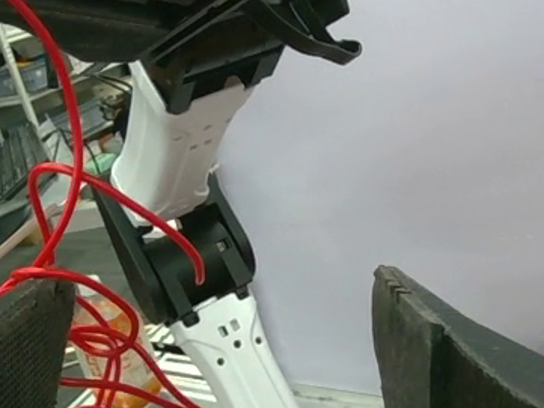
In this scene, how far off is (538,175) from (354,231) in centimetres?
21.2

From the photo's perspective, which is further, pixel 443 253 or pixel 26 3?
pixel 443 253

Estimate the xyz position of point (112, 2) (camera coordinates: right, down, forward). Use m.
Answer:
(-0.035, -0.044, 0.140)

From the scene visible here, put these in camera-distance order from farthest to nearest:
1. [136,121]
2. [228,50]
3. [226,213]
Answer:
1. [226,213]
2. [136,121]
3. [228,50]

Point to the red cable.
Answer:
(74, 193)

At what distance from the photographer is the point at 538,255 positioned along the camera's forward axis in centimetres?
65.5

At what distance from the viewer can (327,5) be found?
0.28 metres

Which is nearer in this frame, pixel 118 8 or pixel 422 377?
pixel 422 377

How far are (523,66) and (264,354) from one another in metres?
0.34

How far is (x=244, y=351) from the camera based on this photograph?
49.6 centimetres

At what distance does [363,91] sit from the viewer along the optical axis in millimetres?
671

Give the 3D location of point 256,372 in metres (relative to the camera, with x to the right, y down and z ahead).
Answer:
(-0.012, 0.128, 0.495)

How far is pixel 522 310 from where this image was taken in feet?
2.26

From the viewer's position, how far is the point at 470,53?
60.2 centimetres

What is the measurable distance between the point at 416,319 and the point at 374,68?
1.867 ft

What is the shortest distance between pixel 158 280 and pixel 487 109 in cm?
35.0

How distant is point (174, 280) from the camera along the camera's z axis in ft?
1.59

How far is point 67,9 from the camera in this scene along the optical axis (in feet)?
0.42
